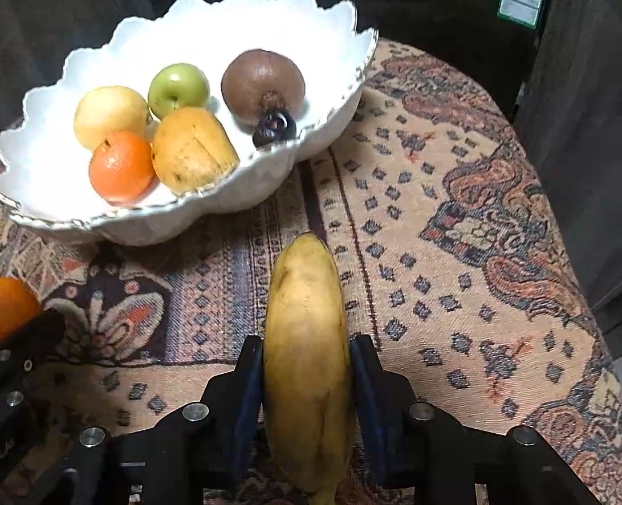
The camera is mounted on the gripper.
Which one is closer up, the spot at x=336, y=81 or the spot at x=458, y=253?

spot at x=458, y=253

What is the depth value of the spot at x=169, y=87? I need it in centimeters. Just the number.

21.5

Please report the distance between the lens and the spot at x=589, y=170. I need it in centimeters. Just the number.

35.1

